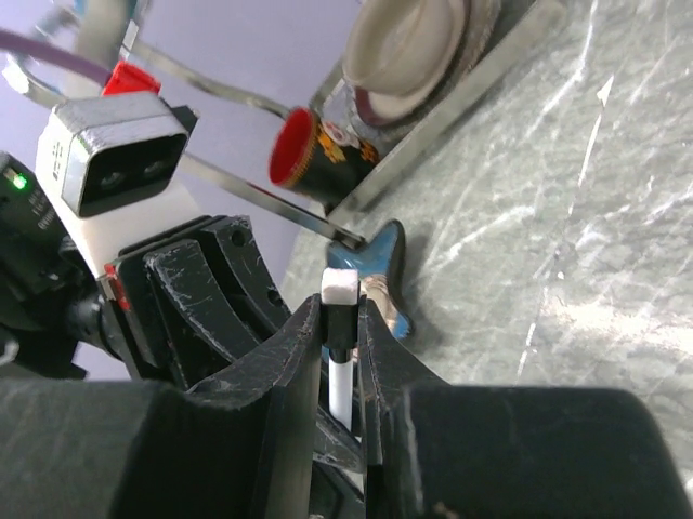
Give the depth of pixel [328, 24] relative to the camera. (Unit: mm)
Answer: It's 789 mm away.
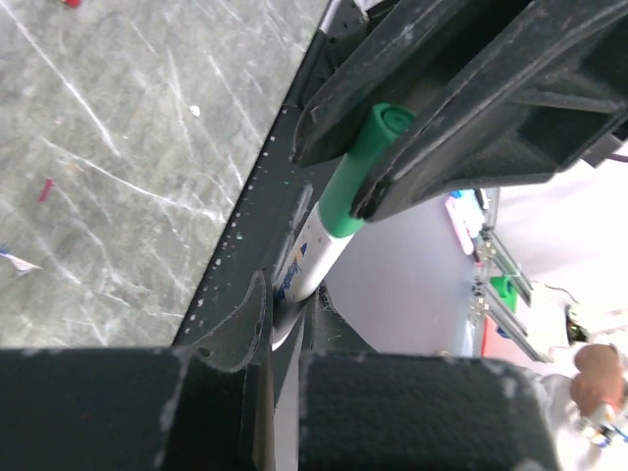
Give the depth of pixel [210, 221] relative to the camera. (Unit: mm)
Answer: It's 338 mm away.
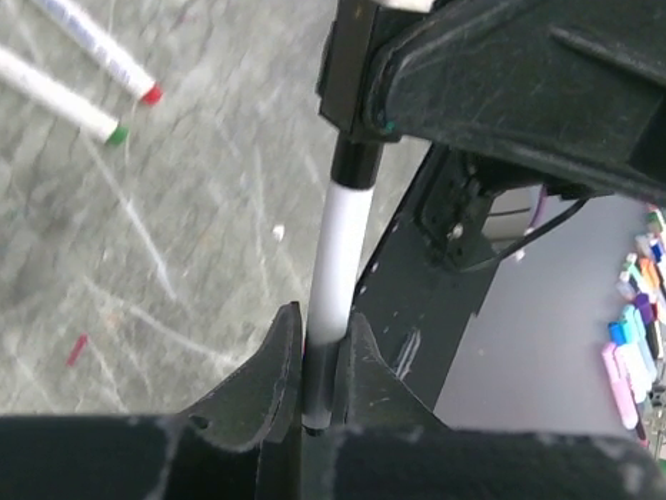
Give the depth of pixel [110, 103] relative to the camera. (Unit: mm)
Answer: It's 297 mm away.
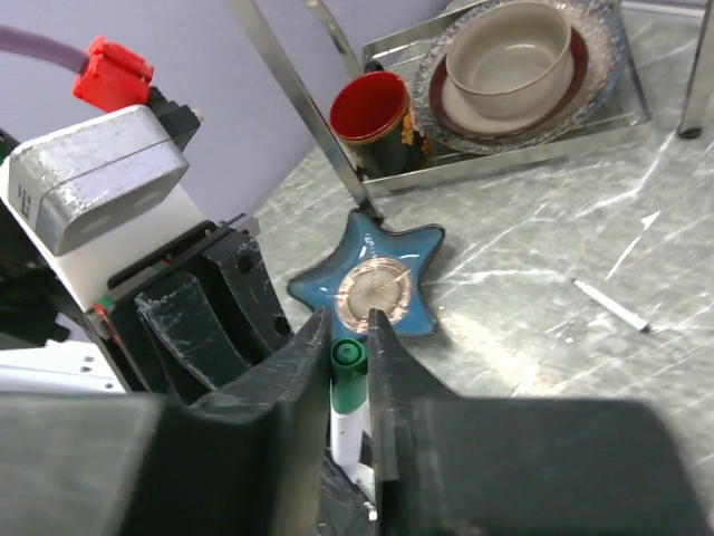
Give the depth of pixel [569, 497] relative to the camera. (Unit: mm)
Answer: It's 30 mm away.
